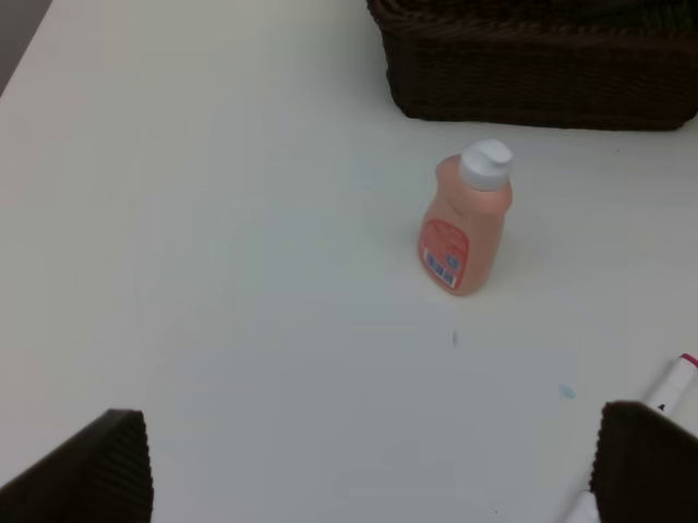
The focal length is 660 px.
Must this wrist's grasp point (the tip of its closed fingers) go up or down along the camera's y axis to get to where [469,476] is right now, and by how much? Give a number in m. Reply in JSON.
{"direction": "down", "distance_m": 0.086}

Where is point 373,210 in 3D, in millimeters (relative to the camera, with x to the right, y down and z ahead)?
(13, -39, 470)

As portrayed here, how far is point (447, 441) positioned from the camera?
0.38 m

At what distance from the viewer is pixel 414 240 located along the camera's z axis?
0.46 metres

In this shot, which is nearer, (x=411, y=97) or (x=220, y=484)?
(x=220, y=484)

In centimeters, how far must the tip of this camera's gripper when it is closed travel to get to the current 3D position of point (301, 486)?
25.1

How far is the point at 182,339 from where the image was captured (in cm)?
40.0

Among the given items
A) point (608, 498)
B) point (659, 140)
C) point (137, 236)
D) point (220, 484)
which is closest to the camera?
point (608, 498)

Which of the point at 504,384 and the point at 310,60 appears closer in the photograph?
the point at 504,384

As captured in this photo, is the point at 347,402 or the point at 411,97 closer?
the point at 347,402

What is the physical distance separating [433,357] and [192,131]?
0.820 ft

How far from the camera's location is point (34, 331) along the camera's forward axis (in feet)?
1.30

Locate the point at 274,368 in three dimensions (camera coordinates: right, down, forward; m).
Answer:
(-0.048, 0.061, 0.394)

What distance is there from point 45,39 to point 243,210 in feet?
0.79

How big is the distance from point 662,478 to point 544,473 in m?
0.29

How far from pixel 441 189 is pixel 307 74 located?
0.705 ft

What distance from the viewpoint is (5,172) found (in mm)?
462

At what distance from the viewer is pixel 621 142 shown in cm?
52.8

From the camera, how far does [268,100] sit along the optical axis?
0.52 meters

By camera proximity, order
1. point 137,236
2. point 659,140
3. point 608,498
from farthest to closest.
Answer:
point 659,140
point 137,236
point 608,498

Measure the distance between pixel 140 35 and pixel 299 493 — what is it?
0.40m

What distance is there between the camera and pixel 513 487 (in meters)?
0.36

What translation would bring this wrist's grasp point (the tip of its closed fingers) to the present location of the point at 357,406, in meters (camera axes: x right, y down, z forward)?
(-0.002, 0.052, 0.261)

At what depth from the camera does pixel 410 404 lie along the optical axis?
38.8 centimetres

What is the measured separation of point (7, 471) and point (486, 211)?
0.29 m

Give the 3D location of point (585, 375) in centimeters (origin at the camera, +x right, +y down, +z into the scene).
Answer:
(14.1, 6.7, 40.8)

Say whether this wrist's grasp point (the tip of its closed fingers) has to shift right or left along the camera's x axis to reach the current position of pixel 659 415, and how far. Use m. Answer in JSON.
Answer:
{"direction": "right", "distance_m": 0.048}
